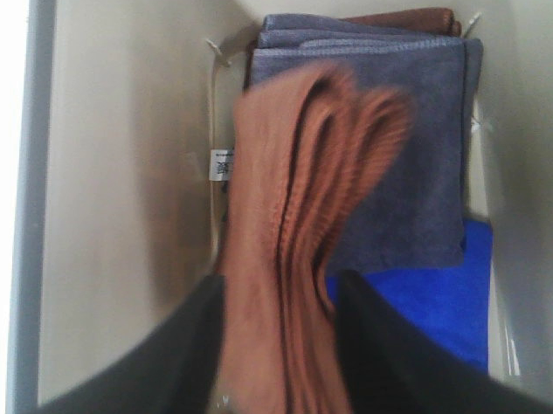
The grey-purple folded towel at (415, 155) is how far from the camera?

0.303 meters from the camera.

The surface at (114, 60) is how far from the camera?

0.230 meters from the camera.

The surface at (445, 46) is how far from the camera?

0.307 meters from the camera.

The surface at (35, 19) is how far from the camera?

0.177 meters from the camera.

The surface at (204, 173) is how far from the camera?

0.349 meters from the camera.

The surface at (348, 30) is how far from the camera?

0.325 meters from the camera.

